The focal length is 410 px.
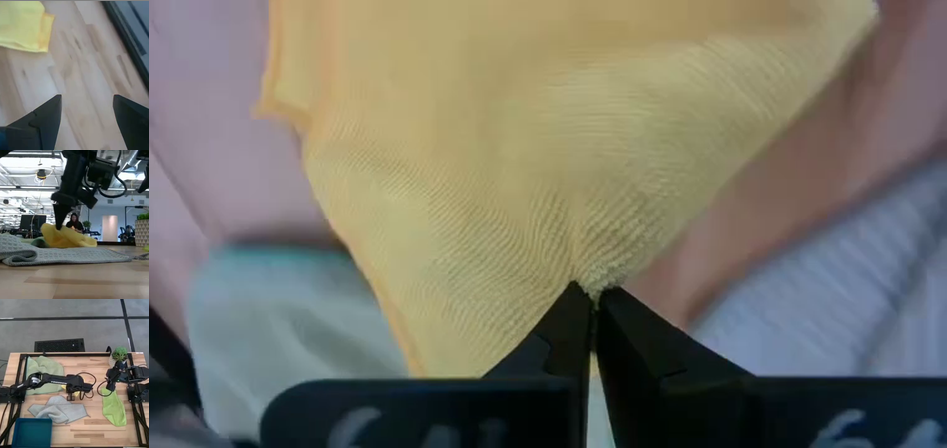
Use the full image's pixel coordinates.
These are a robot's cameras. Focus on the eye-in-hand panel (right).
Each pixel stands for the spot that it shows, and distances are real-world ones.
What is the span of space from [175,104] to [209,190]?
0.152 feet

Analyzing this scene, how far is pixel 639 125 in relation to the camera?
0.110 m

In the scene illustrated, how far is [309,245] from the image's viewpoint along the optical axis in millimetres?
211

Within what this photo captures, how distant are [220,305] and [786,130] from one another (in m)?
0.291

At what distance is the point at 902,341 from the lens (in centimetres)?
15.8

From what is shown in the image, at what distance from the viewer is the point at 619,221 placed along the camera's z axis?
0.106 metres

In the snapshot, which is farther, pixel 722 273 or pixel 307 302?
pixel 307 302

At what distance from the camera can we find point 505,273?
13.4 cm

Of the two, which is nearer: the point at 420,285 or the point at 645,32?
the point at 645,32

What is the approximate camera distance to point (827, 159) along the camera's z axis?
128 mm

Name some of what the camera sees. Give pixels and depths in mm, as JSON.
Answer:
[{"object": "yellow cloth", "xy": [523, 162], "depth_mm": 130}]

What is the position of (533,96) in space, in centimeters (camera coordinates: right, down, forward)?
(-0.6, -4.1, 12.7)

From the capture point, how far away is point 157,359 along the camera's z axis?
312 mm

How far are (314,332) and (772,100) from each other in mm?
233

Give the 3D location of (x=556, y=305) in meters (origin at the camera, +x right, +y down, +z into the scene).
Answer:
(0.001, 0.017, 0.088)

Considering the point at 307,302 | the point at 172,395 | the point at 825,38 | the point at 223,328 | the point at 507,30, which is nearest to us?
the point at 825,38

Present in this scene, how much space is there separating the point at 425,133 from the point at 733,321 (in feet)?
0.478

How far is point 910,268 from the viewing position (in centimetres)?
14.0
